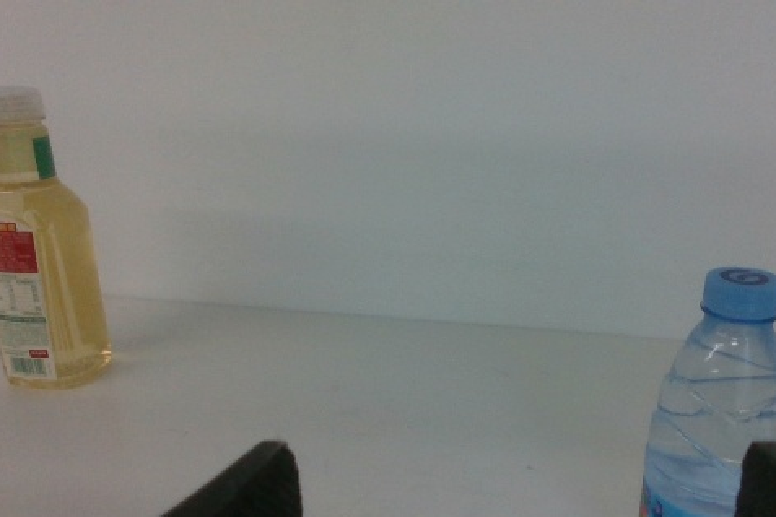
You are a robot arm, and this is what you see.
1. distance from fingertips to the blue cap? Measure in inches.
8.4 inches
